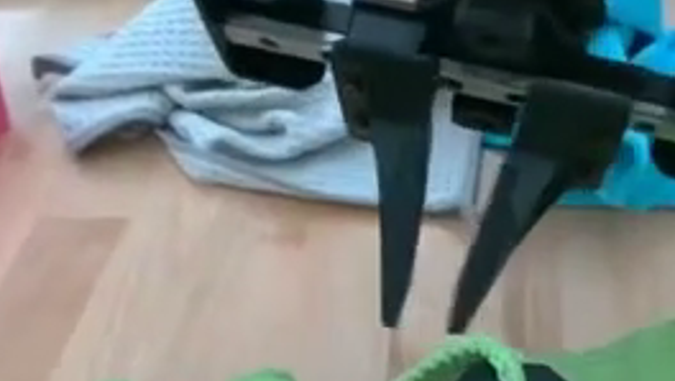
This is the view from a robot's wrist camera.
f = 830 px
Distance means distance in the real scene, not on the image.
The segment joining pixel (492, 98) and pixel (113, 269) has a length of 0.22 m.
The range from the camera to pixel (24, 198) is 0.46 m.
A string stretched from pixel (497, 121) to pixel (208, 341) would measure 0.16 m.
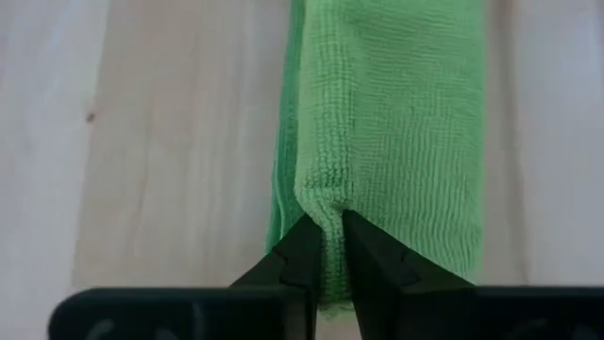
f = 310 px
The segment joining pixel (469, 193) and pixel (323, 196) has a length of 0.06 m.
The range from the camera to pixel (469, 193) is 0.12 m.
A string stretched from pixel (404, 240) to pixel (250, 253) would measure 0.06 m.
